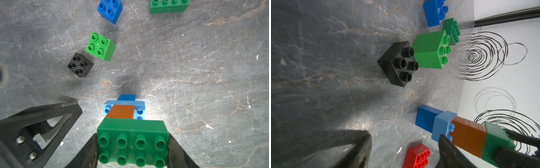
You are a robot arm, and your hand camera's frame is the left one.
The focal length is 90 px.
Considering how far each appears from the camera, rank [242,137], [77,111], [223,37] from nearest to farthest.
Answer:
1. [77,111]
2. [223,37]
3. [242,137]

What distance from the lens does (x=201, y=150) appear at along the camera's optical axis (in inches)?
8.08

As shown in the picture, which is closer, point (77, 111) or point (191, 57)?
point (77, 111)

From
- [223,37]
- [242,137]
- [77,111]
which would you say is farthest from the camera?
[242,137]

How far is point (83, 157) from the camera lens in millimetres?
64

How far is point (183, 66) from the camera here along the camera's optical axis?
7.27 inches

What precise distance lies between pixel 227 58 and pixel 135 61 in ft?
0.577

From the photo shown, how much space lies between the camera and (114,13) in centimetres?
16.1

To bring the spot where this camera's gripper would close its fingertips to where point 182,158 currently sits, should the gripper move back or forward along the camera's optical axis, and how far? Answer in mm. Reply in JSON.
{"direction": "back", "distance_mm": 32}

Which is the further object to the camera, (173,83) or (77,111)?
(173,83)

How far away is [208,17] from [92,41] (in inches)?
8.30

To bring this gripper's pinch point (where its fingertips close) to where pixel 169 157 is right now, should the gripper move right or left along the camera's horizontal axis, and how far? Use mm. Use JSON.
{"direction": "right", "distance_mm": 31}

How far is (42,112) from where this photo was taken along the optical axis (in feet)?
0.381

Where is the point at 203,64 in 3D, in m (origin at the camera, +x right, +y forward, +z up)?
(0.139, 0.183, 0.034)

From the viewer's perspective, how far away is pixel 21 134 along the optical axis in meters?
0.103

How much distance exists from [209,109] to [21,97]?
0.407 m

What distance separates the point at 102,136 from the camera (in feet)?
0.264

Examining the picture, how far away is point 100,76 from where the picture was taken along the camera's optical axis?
0.196 metres

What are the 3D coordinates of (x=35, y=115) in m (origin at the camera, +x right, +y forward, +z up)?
(-0.113, 0.111, -0.034)

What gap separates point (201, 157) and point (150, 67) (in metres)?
0.217

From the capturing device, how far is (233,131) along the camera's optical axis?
0.644ft

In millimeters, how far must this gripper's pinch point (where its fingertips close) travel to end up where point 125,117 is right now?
19

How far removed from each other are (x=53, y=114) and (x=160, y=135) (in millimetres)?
133

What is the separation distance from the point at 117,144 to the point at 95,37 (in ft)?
0.467

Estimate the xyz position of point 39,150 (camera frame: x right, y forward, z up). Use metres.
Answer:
(-0.111, 0.113, -0.075)

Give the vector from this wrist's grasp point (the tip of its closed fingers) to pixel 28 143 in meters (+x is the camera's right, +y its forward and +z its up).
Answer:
(-0.118, 0.012, -0.012)
